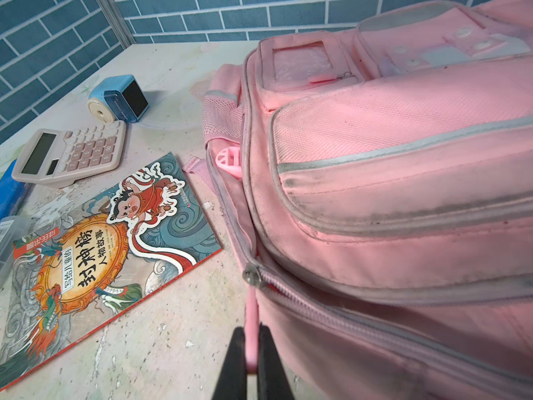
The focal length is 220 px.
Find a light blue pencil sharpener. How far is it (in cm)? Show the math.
Location: (118, 100)
Edge pixels: (93, 115), (140, 89)
Span in pixels = sqrt((140 - 93)**2 + (115 - 89)**2) = 54 px
Real span ~ 10.0 cm
Depth = focal length * real span / span in pixels = 220 * 10.0 / 54 = 40.7 cm
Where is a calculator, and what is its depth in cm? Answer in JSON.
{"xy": [60, 157], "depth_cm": 36.7}
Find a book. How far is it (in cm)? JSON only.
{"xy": [95, 261], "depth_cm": 26.1}
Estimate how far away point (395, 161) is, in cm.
14.1
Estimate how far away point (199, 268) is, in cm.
23.0
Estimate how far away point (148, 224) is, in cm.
27.3
